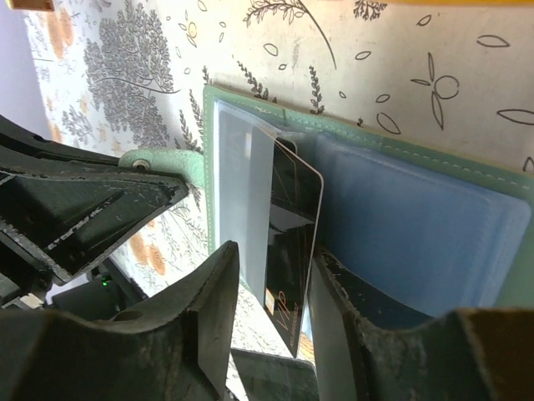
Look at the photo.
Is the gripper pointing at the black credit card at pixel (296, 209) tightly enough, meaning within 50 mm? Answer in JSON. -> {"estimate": true}
